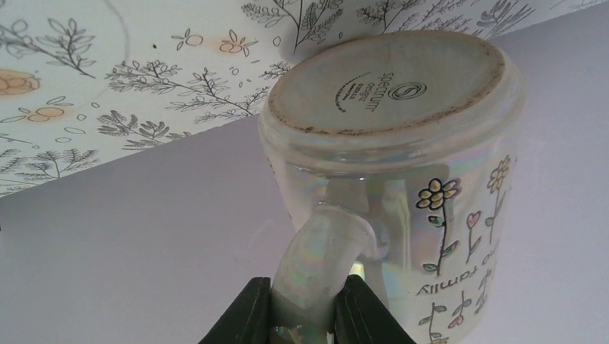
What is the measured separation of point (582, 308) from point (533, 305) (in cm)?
3.4

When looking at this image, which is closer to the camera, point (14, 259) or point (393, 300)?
point (393, 300)

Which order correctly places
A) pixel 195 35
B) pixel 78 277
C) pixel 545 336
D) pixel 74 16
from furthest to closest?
pixel 78 277 > pixel 545 336 > pixel 195 35 > pixel 74 16

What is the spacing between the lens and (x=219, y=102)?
16.1 centimetres

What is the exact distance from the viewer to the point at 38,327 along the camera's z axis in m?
0.264

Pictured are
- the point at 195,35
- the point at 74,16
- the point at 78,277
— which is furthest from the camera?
the point at 78,277

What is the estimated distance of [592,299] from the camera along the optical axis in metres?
0.233

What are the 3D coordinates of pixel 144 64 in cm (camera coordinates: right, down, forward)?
(-5.4, -3.6, 10.9)

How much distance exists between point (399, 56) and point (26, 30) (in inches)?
4.48

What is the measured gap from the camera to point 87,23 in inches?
3.28

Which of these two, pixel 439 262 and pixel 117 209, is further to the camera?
pixel 117 209

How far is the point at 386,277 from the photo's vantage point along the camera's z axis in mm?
108

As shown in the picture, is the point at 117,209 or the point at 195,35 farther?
the point at 117,209

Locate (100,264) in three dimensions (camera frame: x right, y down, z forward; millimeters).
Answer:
(-168, 76, 262)

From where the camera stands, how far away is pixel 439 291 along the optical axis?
4.62 inches

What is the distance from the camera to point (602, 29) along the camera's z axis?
0.239 m

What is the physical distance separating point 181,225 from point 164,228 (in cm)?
1.5

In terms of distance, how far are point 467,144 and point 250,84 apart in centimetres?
9.9

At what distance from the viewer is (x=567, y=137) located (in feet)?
0.784

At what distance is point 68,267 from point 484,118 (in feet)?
1.038

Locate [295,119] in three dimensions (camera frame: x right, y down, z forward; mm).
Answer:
(-3, -17, 105)

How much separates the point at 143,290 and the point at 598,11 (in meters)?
0.403

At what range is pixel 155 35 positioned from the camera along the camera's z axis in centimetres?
9.6
